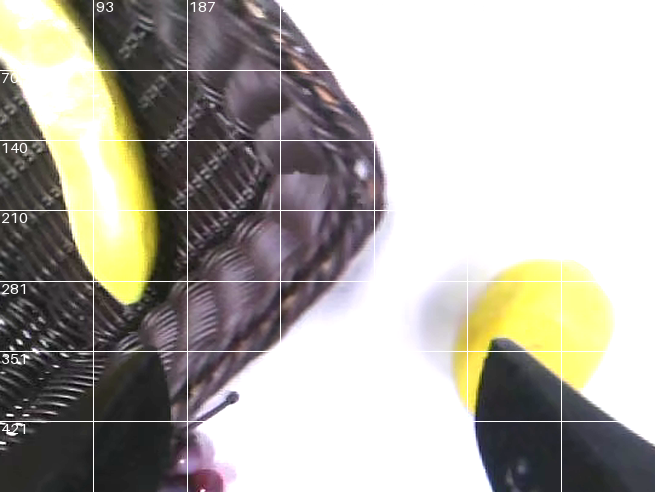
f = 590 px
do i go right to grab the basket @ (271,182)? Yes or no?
No

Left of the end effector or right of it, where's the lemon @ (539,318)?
right

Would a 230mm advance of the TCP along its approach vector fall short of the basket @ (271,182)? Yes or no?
No

